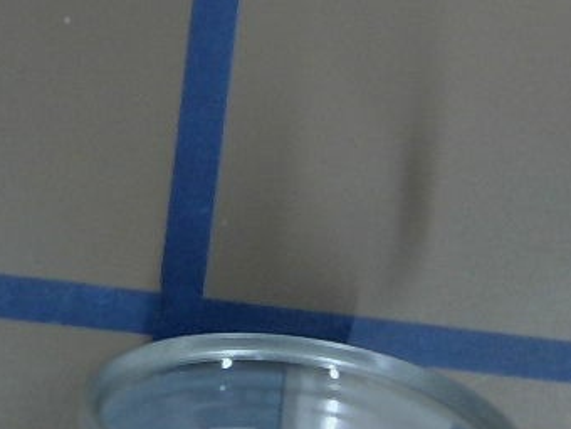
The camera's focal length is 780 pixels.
[request] What's the depth of the spot at x=182, y=248 in this frame, in cm?
[reply] 17.5cm
[request] dist the spot at x=467, y=293 to the spot at x=215, y=2, in cm?
[reply] 8.8cm
[request] Give the depth of the spot at x=516, y=426 relative to the camera. Give it in cm.
[reply] 19.2cm
[request] How far away does the spot at x=56, y=244 sit from the point where this was shot, in cm?
[reply] 17.0cm
[request] Estimate the distance between the camera and the spot at x=146, y=264. Give it in cm.
[reply] 17.4cm
[request] In the actual world, the spot at x=182, y=248 is how far from the spot at x=56, y=244, in cm?
[reply] 2.8cm
[request] What is the distance between the camera and the spot at x=215, y=2, in cm?
[reply] 16.7cm
[request] depth from camera for the spot at x=467, y=293
Give it in cm.
[reply] 18.6cm
